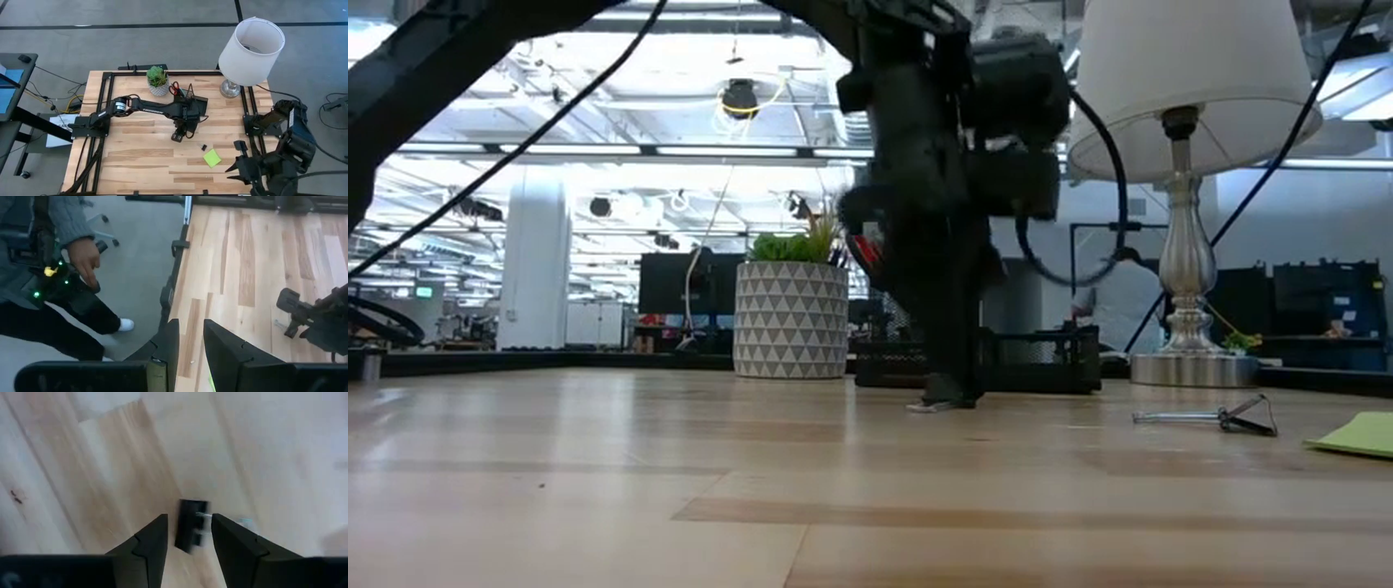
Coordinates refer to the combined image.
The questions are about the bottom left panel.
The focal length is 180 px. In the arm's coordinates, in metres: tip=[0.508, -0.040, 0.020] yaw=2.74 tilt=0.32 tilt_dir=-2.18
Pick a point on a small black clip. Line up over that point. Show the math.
Small black clip: pixel (191, 531)
Where the gripper would land: (189, 519)
Offset right in the image ~ 0.001 m
Offset up in the image ~ -0.008 m
Image right, in the arm's axes = (cos(yaw), sin(yaw)) = (cos(2.74), sin(2.74)) = (-0.920, 0.391)
Image up, in the arm's axes = (-sin(yaw), cos(yaw)) = (-0.391, -0.920)
Move = offset right * image right + offset up * image up = 0.001 * (-0.920, 0.391) + (-0.008) * (-0.391, -0.920) = (0.002, 0.008) m
Goal = tip + move = (0.508, -0.040) + (0.002, 0.008) = (0.510, -0.032) m
Distance to move = sqrt(0.002**2 + 0.008**2) = 0.008 m
Lined up before the move (within 0.02 m)? 0.008 < 0.02, so yes
